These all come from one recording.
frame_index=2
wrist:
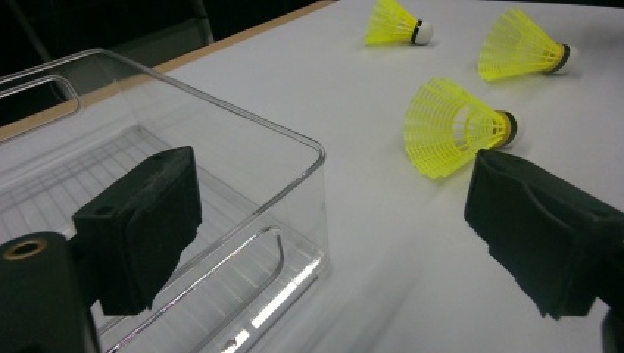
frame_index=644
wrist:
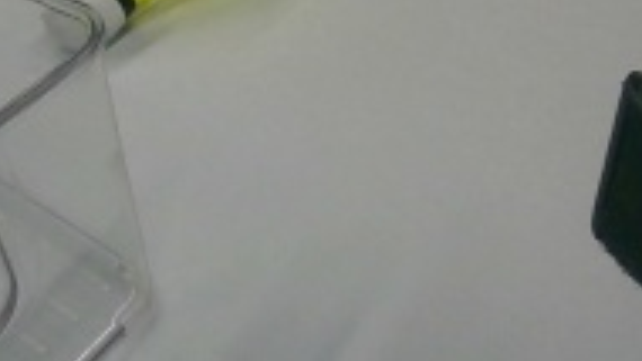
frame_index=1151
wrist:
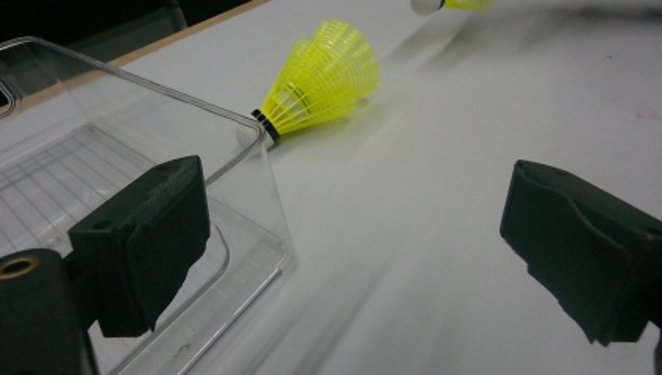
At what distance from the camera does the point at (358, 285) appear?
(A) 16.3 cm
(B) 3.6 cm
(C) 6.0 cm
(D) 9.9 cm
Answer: (A)
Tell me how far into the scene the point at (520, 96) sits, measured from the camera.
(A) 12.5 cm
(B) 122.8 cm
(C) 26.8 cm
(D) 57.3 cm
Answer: (C)
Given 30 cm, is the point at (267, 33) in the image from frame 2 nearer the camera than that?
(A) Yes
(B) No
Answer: (B)
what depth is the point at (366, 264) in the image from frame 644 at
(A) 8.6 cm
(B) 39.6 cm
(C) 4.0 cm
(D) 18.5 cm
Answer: (D)
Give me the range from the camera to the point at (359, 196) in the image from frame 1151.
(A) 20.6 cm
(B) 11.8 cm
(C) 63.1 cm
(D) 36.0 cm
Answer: (A)
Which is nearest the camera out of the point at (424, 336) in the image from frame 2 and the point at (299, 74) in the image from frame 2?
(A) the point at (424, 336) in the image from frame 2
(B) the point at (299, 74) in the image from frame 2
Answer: (A)
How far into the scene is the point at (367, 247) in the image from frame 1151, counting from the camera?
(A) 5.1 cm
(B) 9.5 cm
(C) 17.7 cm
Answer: (C)
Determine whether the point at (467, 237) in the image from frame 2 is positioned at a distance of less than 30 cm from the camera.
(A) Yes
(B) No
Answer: (A)
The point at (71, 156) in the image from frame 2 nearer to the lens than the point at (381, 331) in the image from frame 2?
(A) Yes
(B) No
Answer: (B)
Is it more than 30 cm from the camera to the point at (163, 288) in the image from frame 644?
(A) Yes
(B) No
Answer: (B)
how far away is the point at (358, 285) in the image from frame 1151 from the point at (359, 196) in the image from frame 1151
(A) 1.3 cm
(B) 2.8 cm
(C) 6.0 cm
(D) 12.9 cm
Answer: (C)
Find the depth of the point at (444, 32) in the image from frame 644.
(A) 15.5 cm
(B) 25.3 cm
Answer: (B)
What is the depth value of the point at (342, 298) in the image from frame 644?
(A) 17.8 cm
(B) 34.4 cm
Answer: (A)
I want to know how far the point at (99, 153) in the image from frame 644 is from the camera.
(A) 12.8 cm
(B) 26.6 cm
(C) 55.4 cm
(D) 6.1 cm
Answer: (A)
